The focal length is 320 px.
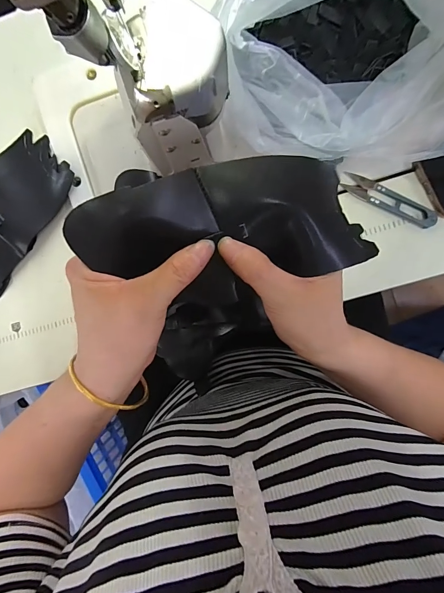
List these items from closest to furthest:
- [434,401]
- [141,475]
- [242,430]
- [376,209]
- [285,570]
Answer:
[285,570]
[141,475]
[242,430]
[434,401]
[376,209]

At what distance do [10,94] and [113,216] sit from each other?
34.9 cm

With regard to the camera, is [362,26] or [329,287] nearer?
[329,287]

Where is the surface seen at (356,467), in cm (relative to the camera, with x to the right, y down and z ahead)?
(7.6, 9.7, 18.9)

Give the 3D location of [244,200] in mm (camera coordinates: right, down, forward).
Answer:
(15, -63, 214)

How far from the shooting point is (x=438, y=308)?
105.2 cm

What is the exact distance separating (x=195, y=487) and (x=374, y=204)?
31.7 centimetres

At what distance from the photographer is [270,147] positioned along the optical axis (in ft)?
0.99

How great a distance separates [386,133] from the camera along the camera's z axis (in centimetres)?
30.0

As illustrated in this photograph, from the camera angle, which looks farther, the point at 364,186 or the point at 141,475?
the point at 364,186

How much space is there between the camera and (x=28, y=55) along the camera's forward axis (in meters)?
0.38

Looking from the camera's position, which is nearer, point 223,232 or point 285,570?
point 285,570

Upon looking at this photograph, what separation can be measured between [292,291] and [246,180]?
0.257 ft

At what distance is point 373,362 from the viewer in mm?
264

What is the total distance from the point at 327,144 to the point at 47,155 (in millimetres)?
316

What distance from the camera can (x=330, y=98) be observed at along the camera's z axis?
30.2 centimetres

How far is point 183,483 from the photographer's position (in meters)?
0.20

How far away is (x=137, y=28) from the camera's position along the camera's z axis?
182 mm

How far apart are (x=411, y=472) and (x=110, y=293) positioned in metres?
0.20

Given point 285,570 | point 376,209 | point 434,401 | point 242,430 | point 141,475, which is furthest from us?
point 376,209

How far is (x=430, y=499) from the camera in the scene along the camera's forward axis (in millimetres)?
174

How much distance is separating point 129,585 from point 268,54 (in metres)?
0.37

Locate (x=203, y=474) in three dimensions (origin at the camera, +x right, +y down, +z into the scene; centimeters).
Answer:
(-1.2, 11.2, 20.5)
